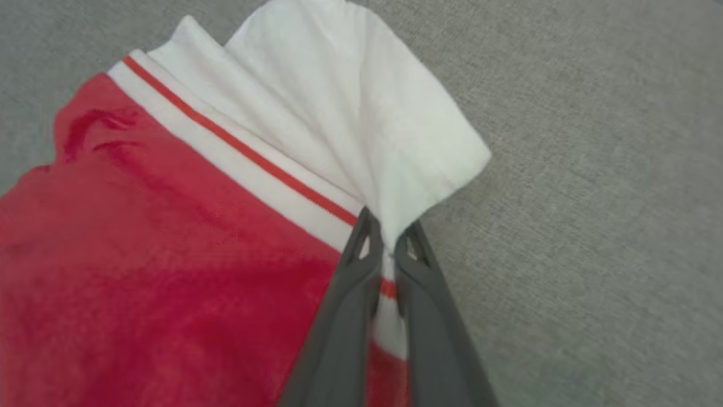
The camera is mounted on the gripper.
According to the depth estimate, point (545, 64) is 14.5 cm from the camera.
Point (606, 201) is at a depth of 13.3 cm.
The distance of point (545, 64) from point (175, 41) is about 16.1 cm.
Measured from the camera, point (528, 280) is 13.1 cm away.
